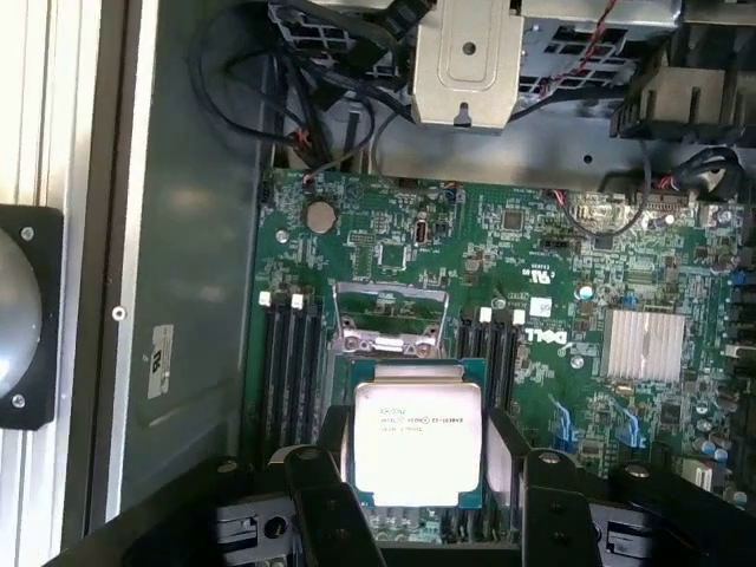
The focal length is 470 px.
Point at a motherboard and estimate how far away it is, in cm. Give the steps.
Pixel: (599, 333)
Edges: (251, 315), (725, 342)
Apparent size = sqrt((725 - 251)^2 + (342 - 315)^2) = 475 px
Real size: about 30.0 cm
Depth = focal length * real size / apparent size = 470 * 30.0 / 475 = 29.7 cm
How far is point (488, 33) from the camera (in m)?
0.212
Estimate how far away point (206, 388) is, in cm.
24.9
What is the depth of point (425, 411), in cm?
13.9
